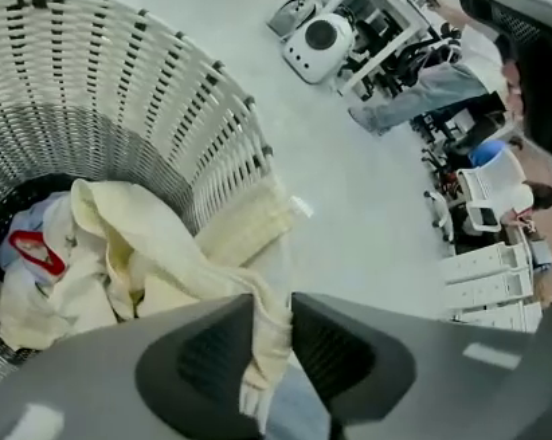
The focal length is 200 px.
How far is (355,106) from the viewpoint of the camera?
1381 millimetres

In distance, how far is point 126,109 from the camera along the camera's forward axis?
0.170 meters

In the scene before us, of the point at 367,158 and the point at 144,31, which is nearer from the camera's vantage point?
the point at 144,31

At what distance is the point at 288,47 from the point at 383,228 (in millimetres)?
1182

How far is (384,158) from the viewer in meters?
1.363

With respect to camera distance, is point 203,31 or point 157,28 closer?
point 157,28

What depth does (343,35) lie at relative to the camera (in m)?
0.795

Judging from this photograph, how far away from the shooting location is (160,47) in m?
0.125

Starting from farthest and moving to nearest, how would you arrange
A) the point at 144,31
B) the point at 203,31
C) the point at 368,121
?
the point at 368,121
the point at 203,31
the point at 144,31

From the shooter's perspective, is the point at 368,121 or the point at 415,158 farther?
the point at 415,158

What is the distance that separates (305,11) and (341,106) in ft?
2.346

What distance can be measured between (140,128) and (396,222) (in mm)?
1322

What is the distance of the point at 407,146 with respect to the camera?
192.7 centimetres

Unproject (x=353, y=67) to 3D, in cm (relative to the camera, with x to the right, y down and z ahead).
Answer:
(75.1, -141.9, 152.6)

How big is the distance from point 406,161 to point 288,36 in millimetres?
1504

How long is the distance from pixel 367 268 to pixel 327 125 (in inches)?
29.94

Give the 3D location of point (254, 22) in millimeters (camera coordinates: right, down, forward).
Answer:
(-145, -1369, 1016)

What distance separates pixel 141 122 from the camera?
0.612 ft

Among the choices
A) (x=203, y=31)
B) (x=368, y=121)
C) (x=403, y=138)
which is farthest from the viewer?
(x=403, y=138)

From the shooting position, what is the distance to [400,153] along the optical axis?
5.477 ft

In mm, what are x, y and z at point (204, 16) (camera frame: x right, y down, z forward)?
(-391, -1105, 749)

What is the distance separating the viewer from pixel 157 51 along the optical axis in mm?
127

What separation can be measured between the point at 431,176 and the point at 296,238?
99.28 inches
